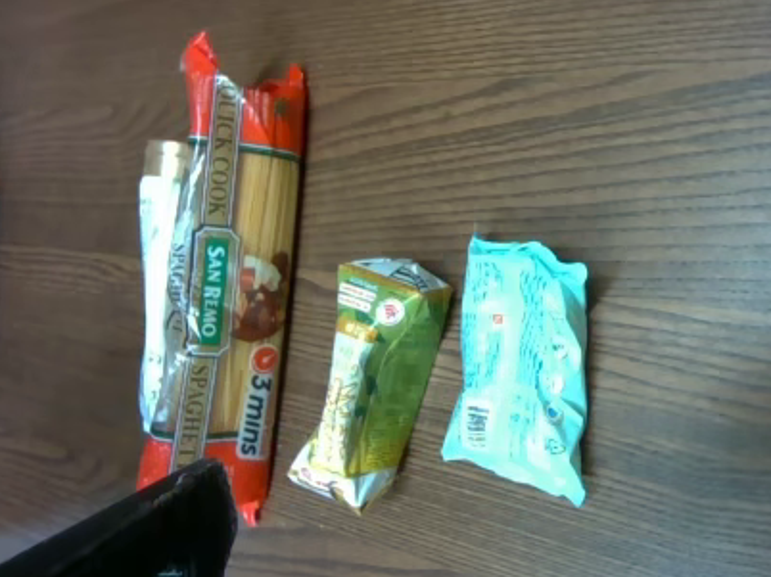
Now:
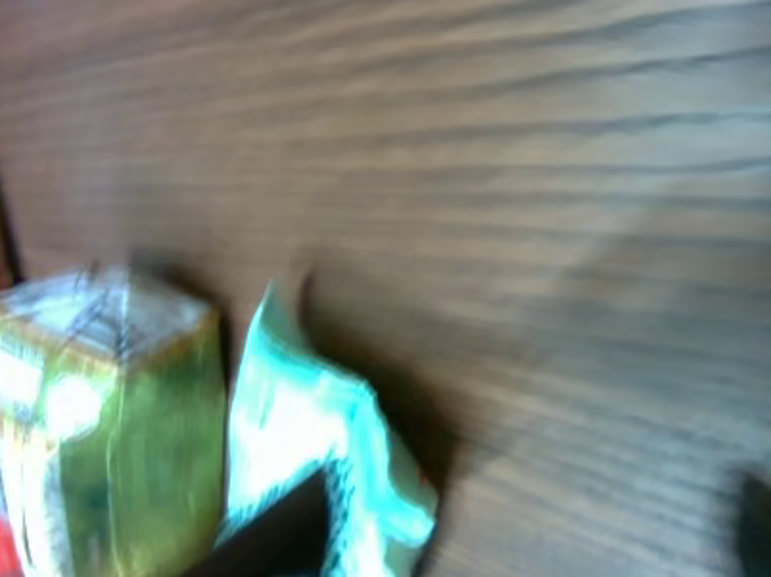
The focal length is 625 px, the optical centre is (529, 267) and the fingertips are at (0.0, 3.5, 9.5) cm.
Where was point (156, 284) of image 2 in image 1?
[424, 268]
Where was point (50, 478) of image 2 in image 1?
[362, 357]
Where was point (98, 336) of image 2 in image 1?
[406, 280]
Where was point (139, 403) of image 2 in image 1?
[421, 316]
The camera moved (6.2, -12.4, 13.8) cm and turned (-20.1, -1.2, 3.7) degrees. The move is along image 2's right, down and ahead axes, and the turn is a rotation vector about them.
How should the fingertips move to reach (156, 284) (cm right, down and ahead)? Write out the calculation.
Same point in image 1: (424, 268)
Lens distortion: small
With the camera's turn undone = (424, 268) rotated by (20.1, 1.2, -3.7) degrees = (424, 47)
Shift in x = 424 − 156 = 268 px
Pixels from centre = 424 − 529 = -105 px
Depth = (focal length × move right − pixels from centre × move ahead) ÷ shift = (625 × 6.2 − (-105) × 13.8) ÷ 268 = (3875 − (-1449)) ÷ 268 = 5324 ÷ 268 = 19.9 cm
Right of the camera = (x − centre x) × depth ÷ focal length = (156 − 529) × 19.9 ÷ 625 = -11.9 cm
Down from the camera = (y − centre y) × depth ÷ focal length = (284 − 267) × 19.9 ÷ 625 = 0.5 cm
From the fingertips = (right, down, depth) − fingertips = (-11.9, 0.5, 19.9) − (0.0, 3.5, 9.5) = (-11.9, -3.0, 10.4) cm
Would closing now pinch that exact spot? no
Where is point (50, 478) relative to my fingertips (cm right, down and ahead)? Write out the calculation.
Same point in image 1: (362, 357)
Lens distortion: small
With the camera's turn undone = (362, 357) rotated by (20.1, 1.2, -3.7) degrees = (374, 146)
Shift in y = 146 − 478 = -332 px
Pixels from centre = 146 − 267 = -121 px
Depth = (focal length × move down − pixels from centre × move ahead) ÷ shift = (625 × (-12.4) − (-121) × 13.8) ÷ (-332) = (-7750 − (-1669.8)) ÷ (-332) = -6080.2 ÷ (-332) = 18.3 cm
Right of the camera ≈ -14.2 cm
Down from the camera ≈ 6.3 cm
From the fingertips = (right, down, depth) − fingertips = (-14.2, 6.3, 18.3) − (0.0, 3.5, 9.5) = (-14.2, 2.8, 8.8) cm
Would closing now pinch that exact spot? no
